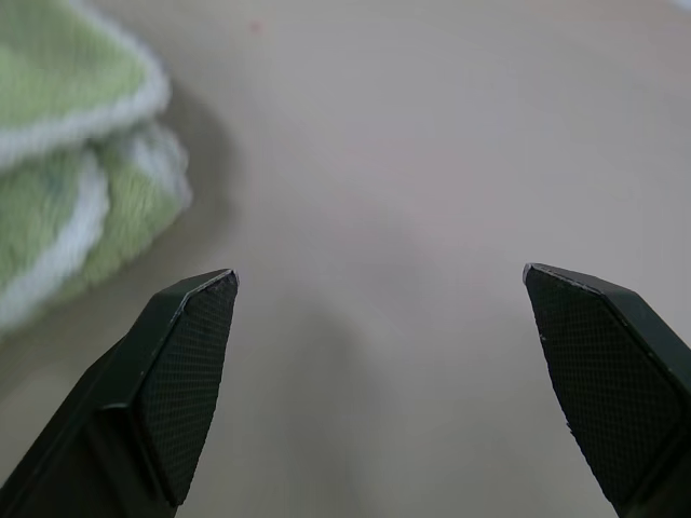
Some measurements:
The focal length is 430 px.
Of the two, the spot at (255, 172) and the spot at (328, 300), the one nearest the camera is the spot at (328, 300).
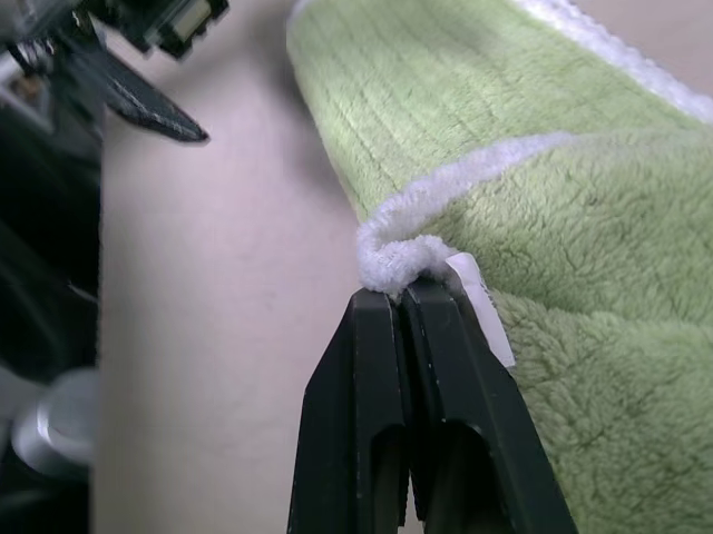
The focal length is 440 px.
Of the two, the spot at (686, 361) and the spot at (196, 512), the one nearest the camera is the spot at (686, 361).
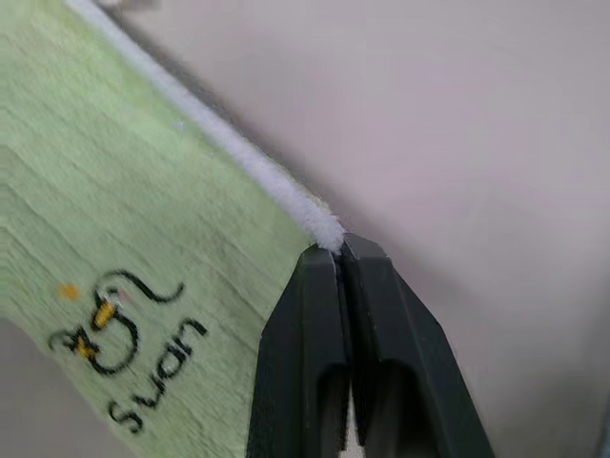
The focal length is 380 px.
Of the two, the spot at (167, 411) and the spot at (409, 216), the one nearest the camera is the spot at (167, 411).
